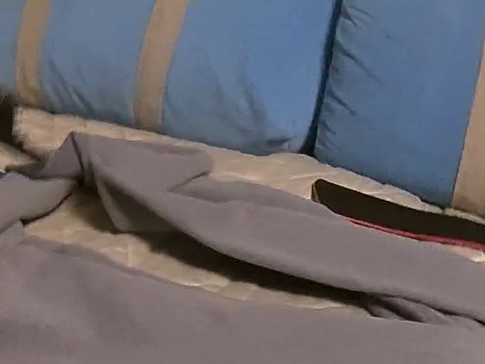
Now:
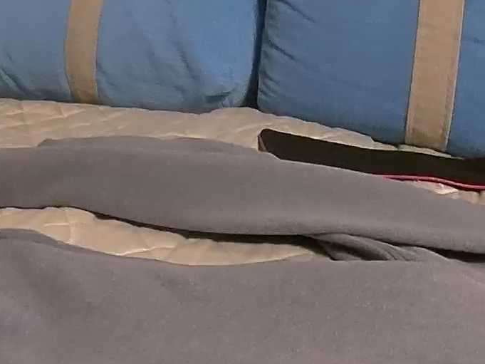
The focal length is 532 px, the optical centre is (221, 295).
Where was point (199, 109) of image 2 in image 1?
[258, 151]
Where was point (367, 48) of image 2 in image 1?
[424, 111]
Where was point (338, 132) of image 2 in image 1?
[389, 189]
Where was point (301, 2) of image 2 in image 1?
[366, 59]
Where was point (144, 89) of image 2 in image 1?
[207, 125]
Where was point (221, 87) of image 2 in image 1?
[282, 132]
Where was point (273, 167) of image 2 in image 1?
[323, 219]
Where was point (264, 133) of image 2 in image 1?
[318, 183]
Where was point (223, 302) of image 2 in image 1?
[263, 343]
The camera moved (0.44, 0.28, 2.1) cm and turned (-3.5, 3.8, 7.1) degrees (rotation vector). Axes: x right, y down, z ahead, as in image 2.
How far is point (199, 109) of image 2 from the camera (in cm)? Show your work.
In image 1: (258, 151)
Lens distortion: too large to triangulate
Depth by eye: about 56.6 cm
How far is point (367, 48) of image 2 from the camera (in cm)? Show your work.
In image 1: (424, 111)
Lens distortion: too large to triangulate
Depth by eye: about 47.3 cm
